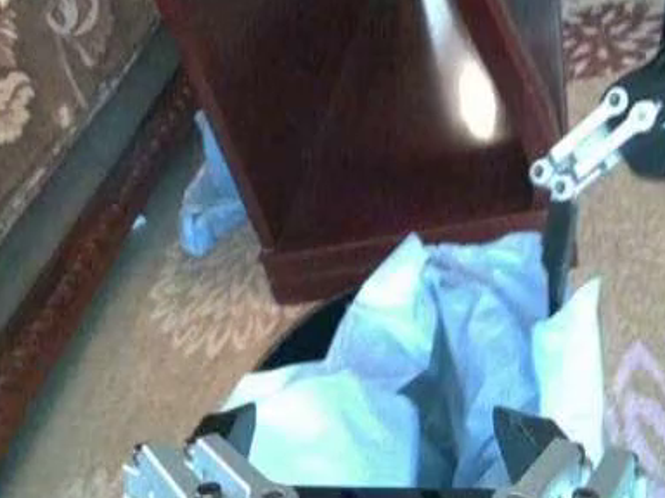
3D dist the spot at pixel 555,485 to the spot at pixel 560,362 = 6.4 inches.
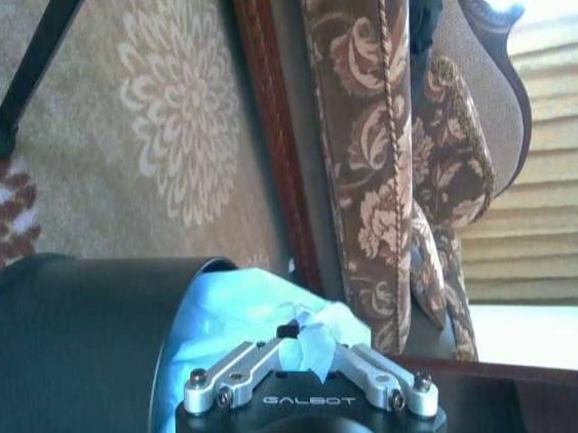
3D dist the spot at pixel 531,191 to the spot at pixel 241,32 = 101.3 inches.
